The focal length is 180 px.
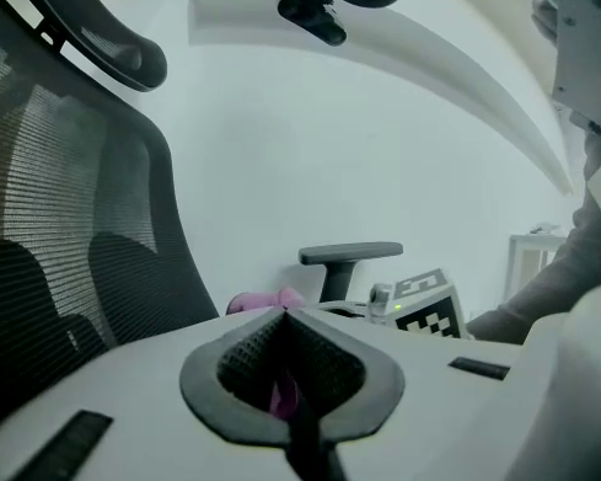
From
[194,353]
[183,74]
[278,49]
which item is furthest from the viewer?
[278,49]

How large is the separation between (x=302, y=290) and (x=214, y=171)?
14.45 inches

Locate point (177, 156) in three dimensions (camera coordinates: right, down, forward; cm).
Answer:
(-30.0, -20.1, 36.6)

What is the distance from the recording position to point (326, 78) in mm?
423

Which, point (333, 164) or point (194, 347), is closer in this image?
point (194, 347)

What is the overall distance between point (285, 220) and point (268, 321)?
0.361 meters

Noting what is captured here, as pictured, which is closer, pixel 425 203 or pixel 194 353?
pixel 194 353

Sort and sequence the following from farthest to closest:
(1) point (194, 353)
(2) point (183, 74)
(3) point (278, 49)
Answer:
(3) point (278, 49), (2) point (183, 74), (1) point (194, 353)

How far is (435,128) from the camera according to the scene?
1.705 ft

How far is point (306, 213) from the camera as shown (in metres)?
0.450

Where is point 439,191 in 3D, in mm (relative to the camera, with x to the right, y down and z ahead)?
(467, -151, 538)

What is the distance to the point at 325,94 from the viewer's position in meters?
0.428

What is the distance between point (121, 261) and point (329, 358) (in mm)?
208

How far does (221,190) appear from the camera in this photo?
40.1 centimetres

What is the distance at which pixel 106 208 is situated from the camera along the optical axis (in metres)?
0.134

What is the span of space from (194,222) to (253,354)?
15.74 inches

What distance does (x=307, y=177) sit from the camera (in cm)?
44.2

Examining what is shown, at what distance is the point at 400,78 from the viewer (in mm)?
474

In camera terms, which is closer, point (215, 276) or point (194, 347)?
point (194, 347)

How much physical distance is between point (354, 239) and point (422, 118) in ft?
1.620

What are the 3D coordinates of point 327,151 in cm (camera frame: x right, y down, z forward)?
(7.4, -22.7, 44.6)

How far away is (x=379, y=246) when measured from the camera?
0.403 meters

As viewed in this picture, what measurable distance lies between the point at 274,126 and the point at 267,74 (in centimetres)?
17.2
